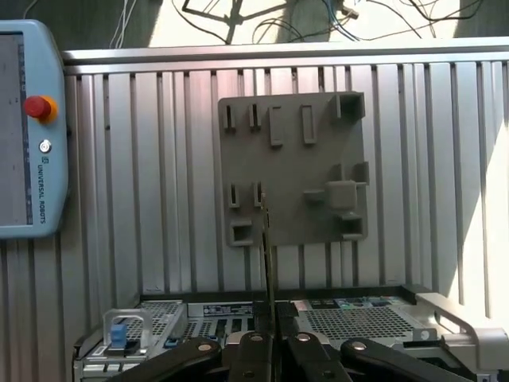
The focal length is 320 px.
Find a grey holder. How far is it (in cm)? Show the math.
Position in the image: (292, 147)
Endpoints: (291, 94), (299, 244)
Apparent size = sqrt((299 - 291)^2 + (244 - 94)^2) = 150 px
Real size ≈ 21.7 cm
Distance = focal length * real size / apparent size = 320 * 21.7 / 150 = 46.3 cm
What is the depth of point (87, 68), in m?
0.460
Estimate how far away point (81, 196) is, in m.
0.460
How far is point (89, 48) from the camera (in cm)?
129.9
